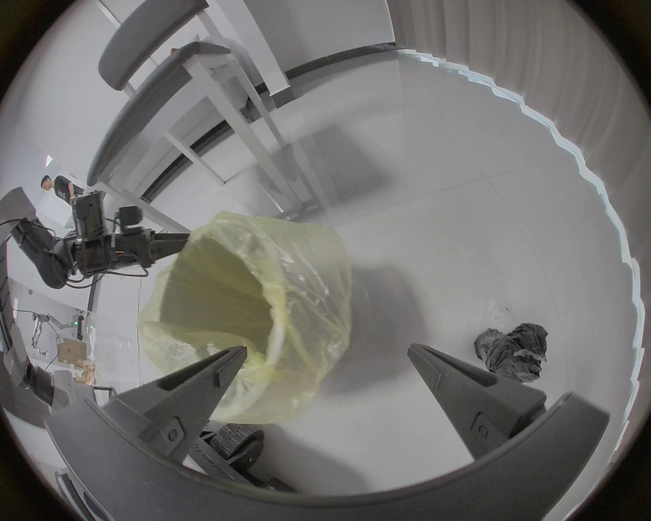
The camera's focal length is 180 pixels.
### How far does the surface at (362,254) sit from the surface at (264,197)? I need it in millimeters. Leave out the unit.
396

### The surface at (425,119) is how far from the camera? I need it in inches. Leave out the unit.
18.8

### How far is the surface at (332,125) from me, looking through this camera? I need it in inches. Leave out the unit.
23.8

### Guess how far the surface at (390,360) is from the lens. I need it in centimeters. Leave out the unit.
29.4

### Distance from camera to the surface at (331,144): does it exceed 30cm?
yep

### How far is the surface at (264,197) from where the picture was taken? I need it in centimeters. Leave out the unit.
56.1

